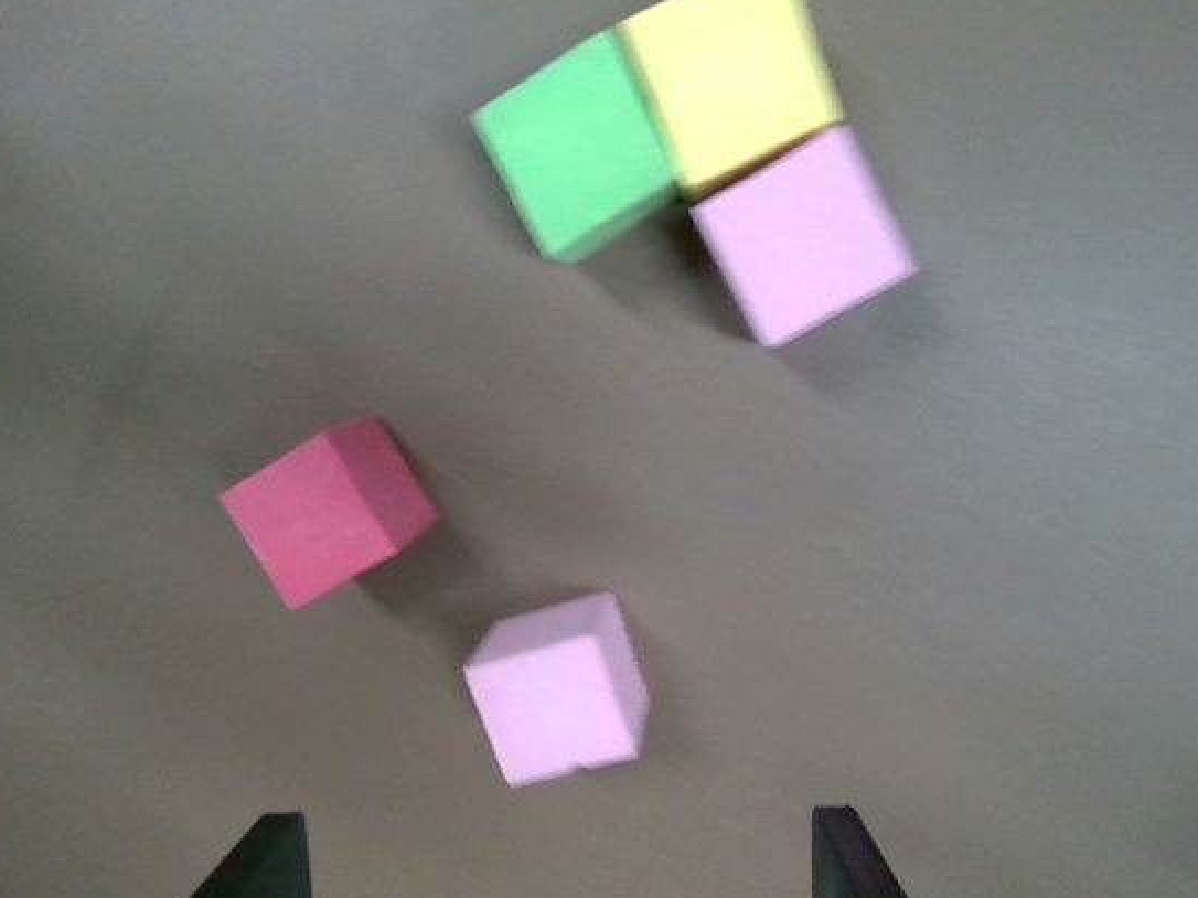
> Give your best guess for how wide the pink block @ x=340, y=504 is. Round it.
I'd say 8 cm.
